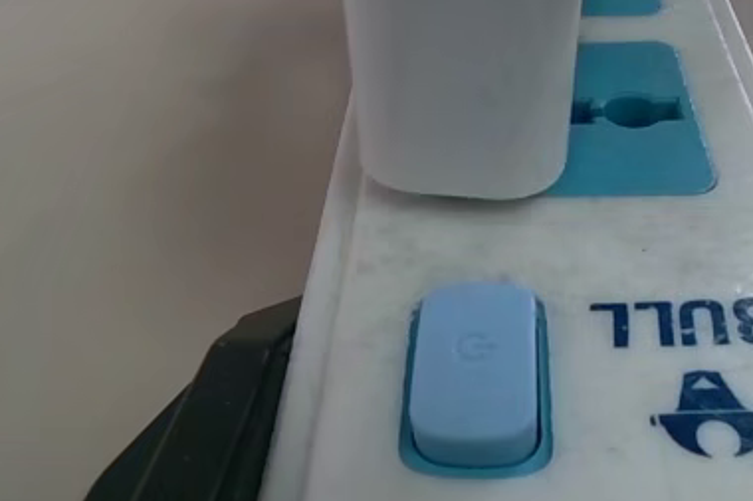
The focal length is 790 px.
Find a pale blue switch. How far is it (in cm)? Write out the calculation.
Location: (472, 400)
Opposite edges: (409, 376), (537, 376)
Apparent size = 537 − 409 = 128 px
True size ≈ 1.1 cm
Depth = focal length × true size / apparent size = 790 × 1.1 / 128 = 6.8 cm
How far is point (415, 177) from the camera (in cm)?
8.3
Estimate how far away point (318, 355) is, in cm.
7.3
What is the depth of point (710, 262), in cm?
8.0
